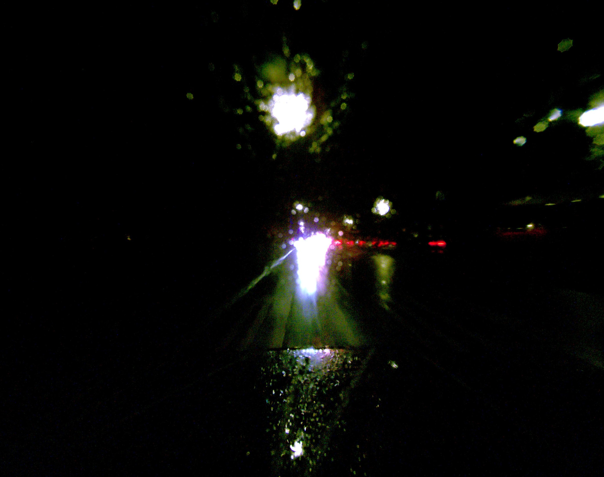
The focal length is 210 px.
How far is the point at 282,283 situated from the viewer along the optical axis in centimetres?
817

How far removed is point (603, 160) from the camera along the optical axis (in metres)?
21.1

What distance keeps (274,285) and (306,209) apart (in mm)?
22921

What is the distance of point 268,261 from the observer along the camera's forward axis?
14876 mm

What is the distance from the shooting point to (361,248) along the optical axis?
3154 centimetres

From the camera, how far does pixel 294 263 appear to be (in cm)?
1497

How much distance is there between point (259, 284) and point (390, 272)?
6.32 m

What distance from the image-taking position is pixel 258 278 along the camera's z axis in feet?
28.9

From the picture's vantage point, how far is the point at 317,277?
9507 mm

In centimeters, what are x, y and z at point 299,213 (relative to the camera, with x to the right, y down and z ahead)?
(-95, -623, 4879)

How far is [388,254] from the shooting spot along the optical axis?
18.6 m

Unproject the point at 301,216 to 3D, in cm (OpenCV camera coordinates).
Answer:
(-48, -566, 4924)

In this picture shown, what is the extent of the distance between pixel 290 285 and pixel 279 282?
2.66 feet

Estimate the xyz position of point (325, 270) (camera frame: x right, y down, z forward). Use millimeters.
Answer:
(1197, 1599, 11302)

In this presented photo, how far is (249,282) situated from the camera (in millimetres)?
7885

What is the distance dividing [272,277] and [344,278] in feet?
10.5

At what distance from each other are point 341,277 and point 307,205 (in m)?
20.3

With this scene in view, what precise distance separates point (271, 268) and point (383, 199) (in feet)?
253
